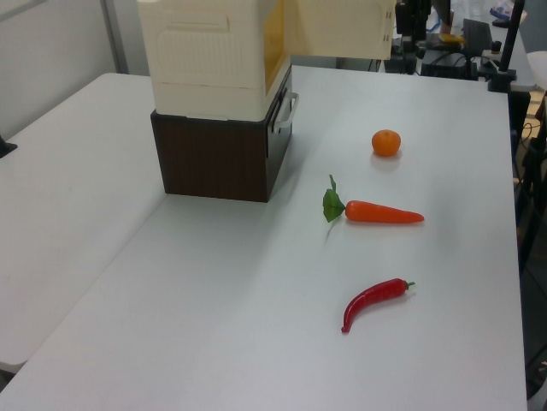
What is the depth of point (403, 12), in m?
0.996
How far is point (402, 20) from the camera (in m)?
1.006
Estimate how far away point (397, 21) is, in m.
1.013
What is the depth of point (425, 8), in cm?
106.0
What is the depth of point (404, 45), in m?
1.052
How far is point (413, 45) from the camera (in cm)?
105.1
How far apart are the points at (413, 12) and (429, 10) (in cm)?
8.8
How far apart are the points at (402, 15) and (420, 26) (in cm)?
11.0
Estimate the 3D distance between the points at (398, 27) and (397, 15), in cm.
2.3
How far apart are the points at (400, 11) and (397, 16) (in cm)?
1.1
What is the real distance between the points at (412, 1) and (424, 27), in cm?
10.6
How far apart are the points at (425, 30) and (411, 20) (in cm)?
8.6
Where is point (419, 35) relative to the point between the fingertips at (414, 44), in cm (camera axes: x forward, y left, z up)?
2.1, -1.5, 2.6
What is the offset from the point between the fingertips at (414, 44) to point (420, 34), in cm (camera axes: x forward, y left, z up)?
1.8, -1.8, 2.7
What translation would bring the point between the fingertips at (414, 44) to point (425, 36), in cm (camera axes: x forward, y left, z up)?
1.5, -2.6, 2.3
